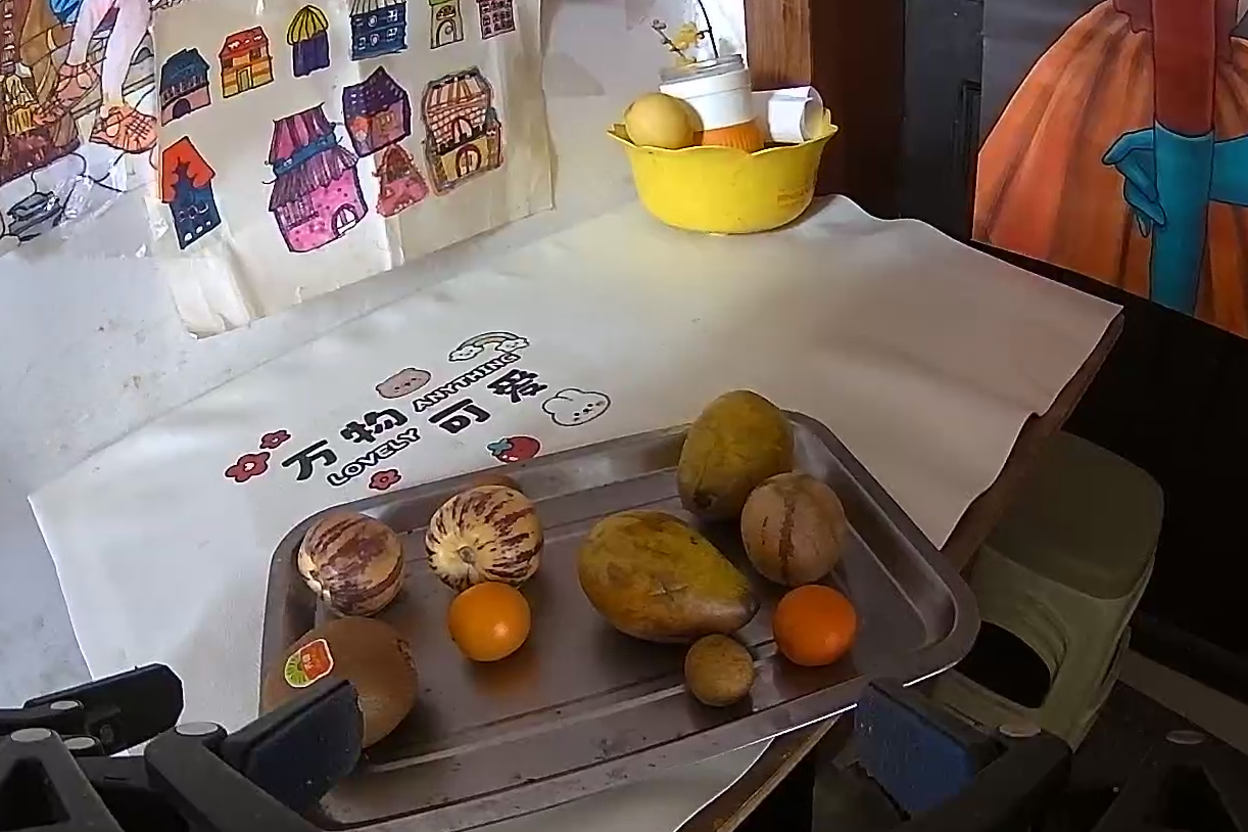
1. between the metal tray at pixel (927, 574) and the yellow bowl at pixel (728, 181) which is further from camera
the yellow bowl
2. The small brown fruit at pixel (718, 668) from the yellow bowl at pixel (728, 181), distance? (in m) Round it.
The distance is about 0.47 m.
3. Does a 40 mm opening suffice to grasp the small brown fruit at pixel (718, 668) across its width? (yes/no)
Yes.
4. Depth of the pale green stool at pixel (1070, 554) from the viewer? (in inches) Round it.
Its depth is about 27 in.
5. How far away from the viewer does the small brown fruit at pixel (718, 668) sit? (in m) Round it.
Approximately 0.29 m.
